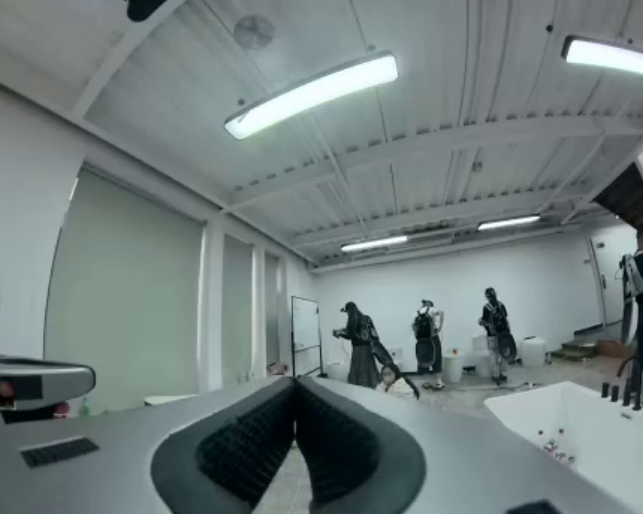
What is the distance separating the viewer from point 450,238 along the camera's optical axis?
4.184m

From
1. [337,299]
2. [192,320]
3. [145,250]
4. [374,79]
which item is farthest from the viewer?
[337,299]

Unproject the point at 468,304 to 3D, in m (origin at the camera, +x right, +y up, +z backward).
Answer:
(3.098, -0.957, -4.311)

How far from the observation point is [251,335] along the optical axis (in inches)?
126.38

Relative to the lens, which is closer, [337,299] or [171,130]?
[171,130]

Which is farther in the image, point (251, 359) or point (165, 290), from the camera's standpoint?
point (251, 359)

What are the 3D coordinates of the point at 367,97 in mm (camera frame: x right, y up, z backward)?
(397, 1303, -1644)

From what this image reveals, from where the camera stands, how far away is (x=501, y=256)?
13.983 ft

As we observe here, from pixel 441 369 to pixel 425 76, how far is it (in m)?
4.212

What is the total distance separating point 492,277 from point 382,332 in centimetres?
266.0

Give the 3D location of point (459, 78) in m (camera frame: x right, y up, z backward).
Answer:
(1.143, 1.429, -1.423)

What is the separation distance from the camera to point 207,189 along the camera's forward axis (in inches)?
92.87

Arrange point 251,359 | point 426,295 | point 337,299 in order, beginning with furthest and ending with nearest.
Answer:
point 337,299 > point 426,295 > point 251,359

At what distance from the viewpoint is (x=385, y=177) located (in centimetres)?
274.0

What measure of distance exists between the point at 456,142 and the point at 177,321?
11.306 feet

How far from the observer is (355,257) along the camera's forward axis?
16.778ft

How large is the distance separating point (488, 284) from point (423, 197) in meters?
2.624

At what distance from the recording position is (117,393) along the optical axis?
1362mm

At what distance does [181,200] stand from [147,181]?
45.9 centimetres

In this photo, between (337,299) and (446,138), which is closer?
(446,138)

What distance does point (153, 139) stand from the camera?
1661 millimetres

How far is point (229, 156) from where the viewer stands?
82.86 inches

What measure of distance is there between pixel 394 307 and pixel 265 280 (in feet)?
9.248
